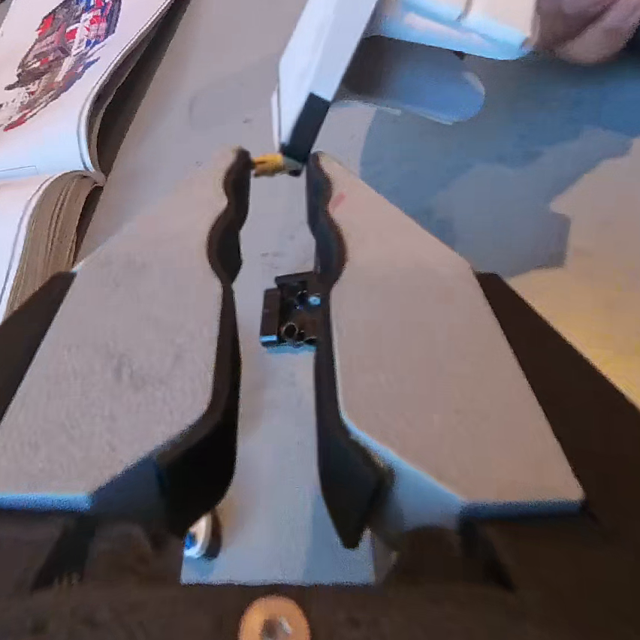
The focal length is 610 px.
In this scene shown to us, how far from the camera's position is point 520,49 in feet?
0.488

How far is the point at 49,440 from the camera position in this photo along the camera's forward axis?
0.071 metres

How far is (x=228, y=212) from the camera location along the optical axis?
4.17 inches

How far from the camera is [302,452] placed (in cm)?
20.8

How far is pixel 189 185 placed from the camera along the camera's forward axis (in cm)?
11.2

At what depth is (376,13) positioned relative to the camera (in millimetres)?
140

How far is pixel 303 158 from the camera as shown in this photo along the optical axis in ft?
0.459

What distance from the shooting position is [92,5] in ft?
1.332

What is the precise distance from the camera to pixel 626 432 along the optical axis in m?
0.077

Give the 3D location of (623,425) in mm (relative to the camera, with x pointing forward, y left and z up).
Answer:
(78, -35, -11)
